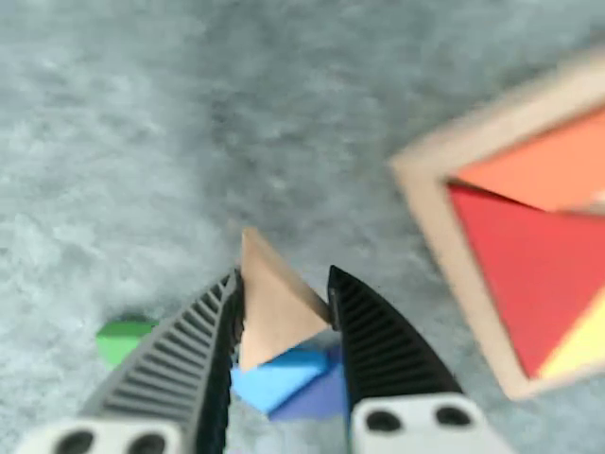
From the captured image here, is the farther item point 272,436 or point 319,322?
point 272,436

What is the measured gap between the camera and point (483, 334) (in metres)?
0.146

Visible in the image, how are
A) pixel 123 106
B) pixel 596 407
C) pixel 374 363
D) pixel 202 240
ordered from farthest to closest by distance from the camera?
pixel 596 407
pixel 202 240
pixel 123 106
pixel 374 363

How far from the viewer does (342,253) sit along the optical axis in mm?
136

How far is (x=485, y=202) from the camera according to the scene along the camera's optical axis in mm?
119

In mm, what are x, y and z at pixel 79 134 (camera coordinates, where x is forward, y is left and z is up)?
(118, 58, 24)

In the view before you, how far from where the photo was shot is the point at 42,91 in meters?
0.112

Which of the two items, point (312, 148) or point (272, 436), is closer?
point (312, 148)

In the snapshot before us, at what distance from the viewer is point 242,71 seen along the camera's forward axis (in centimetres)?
10.8

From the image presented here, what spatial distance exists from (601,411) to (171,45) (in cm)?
22.3

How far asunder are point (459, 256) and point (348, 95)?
5.9 centimetres

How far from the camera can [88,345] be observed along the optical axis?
0.526ft

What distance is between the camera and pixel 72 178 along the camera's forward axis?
125mm

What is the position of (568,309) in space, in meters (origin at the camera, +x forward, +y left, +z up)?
(0.141, -0.090, -0.028)

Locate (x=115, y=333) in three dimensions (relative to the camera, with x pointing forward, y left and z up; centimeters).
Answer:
(14.6, 6.0, -3.7)

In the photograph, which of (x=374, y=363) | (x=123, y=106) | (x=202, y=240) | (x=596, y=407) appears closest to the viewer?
(x=374, y=363)

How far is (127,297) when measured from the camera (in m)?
0.147

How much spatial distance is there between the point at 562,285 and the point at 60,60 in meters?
0.157

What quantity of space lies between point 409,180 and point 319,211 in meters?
0.028

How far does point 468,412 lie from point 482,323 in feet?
0.252

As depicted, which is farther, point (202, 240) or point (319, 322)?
point (202, 240)

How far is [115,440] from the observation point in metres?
0.068
